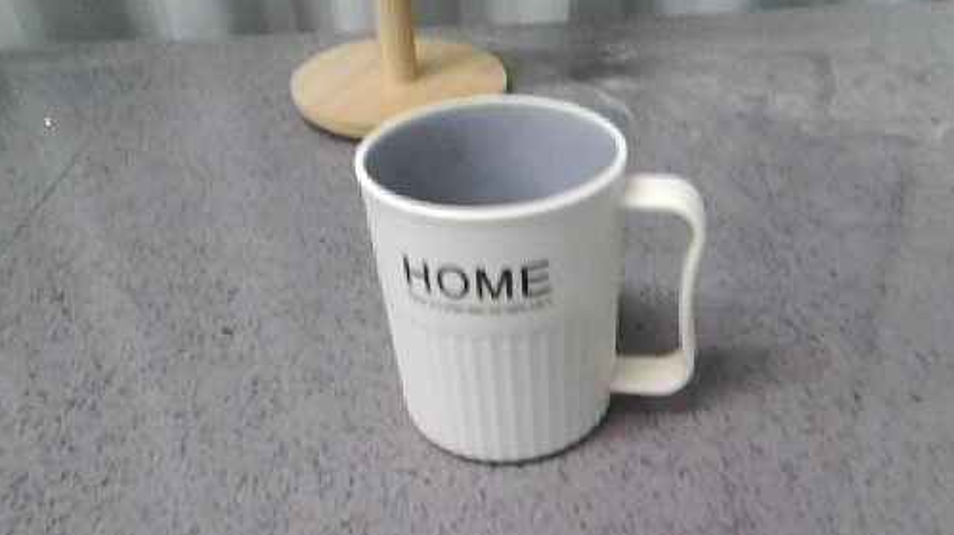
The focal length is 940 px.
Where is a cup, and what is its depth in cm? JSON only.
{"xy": [505, 316], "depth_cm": 28.1}
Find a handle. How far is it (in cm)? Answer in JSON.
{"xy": [662, 373], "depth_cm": 33.4}
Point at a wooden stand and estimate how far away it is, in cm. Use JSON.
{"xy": [348, 86], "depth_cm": 55.3}
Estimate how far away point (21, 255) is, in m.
0.44
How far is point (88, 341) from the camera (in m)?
0.38
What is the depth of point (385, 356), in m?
0.37
